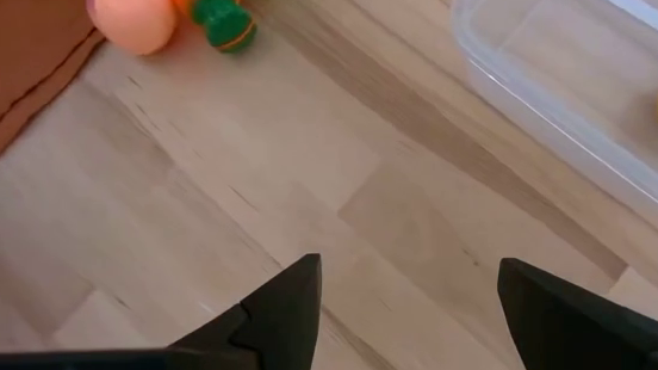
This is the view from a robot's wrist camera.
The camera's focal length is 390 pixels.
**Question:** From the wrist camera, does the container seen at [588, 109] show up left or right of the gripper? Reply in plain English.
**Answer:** Horizontally, the container seen at [588, 109] is offset from the gripper to the right.

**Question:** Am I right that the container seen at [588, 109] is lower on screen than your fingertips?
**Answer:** No.

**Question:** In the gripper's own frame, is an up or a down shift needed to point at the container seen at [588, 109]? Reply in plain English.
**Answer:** To aim directly at the container seen at [588, 109], the end effector must shift, in its own frame, up.

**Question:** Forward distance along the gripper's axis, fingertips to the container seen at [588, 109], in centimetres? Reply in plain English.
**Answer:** Along the tool axis, the container seen at [588, 109] sits beyond the tool tip by 15.3 cm.

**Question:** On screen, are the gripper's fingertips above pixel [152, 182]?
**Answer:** No.

